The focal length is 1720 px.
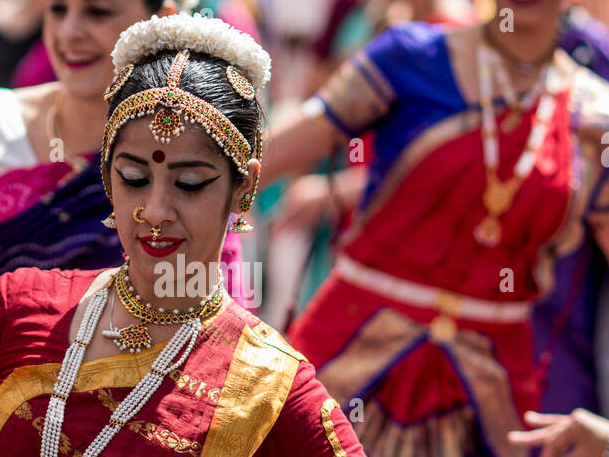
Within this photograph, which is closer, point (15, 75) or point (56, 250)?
point (56, 250)

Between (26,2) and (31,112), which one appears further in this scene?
(26,2)

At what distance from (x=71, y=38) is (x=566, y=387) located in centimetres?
170

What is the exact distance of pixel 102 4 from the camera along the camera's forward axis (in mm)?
3301

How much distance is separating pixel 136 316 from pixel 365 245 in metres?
1.51

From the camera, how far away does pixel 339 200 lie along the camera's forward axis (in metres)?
4.35

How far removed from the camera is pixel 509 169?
3786 mm

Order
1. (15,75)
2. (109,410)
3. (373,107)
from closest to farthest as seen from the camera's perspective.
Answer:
(109,410) → (373,107) → (15,75)

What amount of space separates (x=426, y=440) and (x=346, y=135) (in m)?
0.71

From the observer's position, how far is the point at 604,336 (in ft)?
14.6

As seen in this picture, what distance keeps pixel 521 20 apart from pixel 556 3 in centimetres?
9

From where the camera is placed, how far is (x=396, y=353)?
3.88 metres

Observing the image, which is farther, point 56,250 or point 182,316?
point 56,250

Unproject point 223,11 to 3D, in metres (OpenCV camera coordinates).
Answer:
(-0.30, -0.79, 6.34)

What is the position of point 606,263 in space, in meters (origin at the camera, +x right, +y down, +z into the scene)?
(0.76, 0.09, 4.39)

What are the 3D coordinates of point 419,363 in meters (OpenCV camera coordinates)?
(0.26, 0.30, 3.88)

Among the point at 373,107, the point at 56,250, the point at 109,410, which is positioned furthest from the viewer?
the point at 373,107

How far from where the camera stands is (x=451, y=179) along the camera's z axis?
3.81 metres

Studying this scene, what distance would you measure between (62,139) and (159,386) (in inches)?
40.0

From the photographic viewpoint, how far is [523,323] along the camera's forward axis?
3966 mm

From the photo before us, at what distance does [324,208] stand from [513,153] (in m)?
0.85

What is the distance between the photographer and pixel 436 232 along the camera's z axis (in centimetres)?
384

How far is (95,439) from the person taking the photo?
95.2 inches
